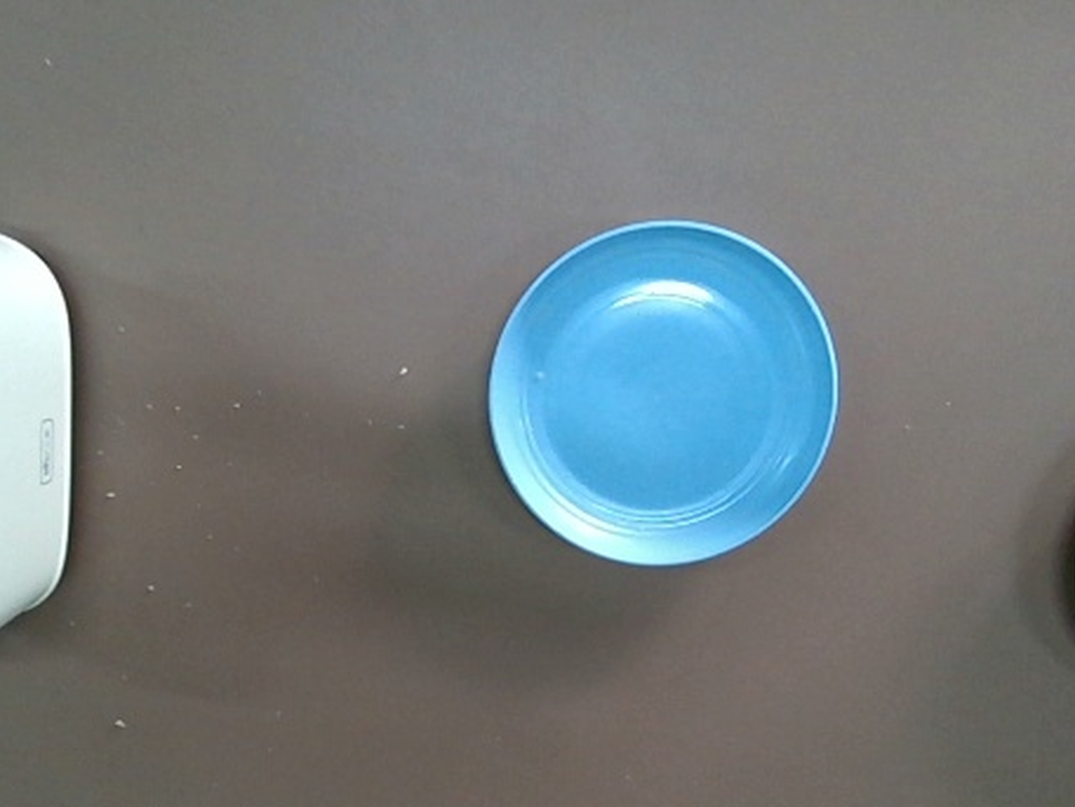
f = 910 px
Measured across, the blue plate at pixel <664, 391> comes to 19.8 cm.
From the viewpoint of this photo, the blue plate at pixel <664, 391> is 53.9 cm away.
